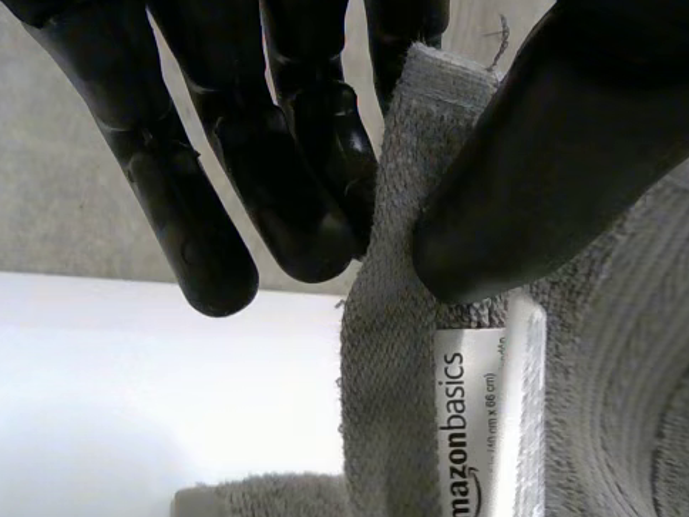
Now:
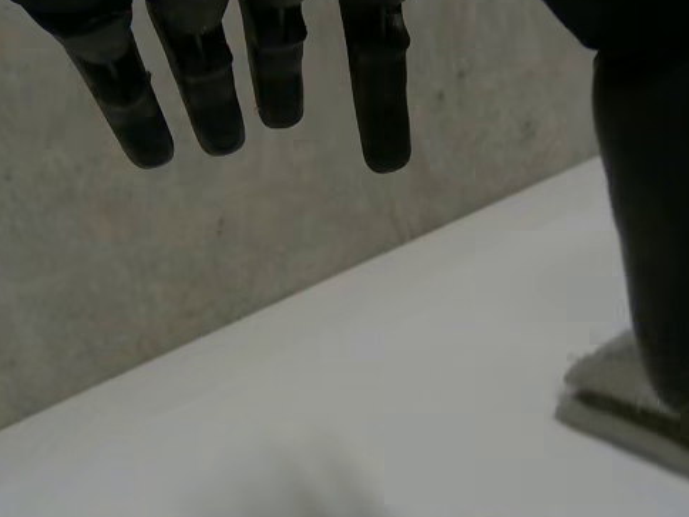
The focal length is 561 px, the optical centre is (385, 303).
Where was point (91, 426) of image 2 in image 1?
[41, 300]
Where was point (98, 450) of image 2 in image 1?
[44, 324]
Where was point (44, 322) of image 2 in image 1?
[30, 180]
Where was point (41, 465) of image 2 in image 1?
out of view
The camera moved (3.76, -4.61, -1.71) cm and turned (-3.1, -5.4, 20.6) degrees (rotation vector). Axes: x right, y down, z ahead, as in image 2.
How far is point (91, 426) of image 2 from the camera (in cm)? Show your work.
Match in image 1: (41, 300)
Lens distortion: small
Corrected for the turn = (41, 300) rotated by (3.1, 5.4, -20.6) degrees = (124, 377)
Parallax in y = 377 - 426 = -49 px
Pixels from centre = 377 - 303 = 74 px
Depth = (focal length * move down - pixels from centre * move ahead) / parallax = (561 * (-4.61) - 74 * (-1.71)) / (-49) = (-2586.21 - (-126.54)) / (-49) = -2459.67 / (-49) = 50.2 cm
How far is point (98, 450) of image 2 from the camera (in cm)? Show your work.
Match in image 1: (44, 324)
Lens distortion: small
Corrected for the turn = (44, 324) rotated by (3.1, 5.4, -20.6) degrees = (135, 397)
Parallax in y = 397 - 450 = -53 px
Pixels from centre = 397 - 303 = 94 px
Depth = (focal length * move down - pixels from centre * move ahead) / parallax = (561 * (-4.61) - 94 * (-1.71)) / (-53) = (-2586.21 - (-160.74)) / (-53) = -2425.47 / (-53) = 45.8 cm
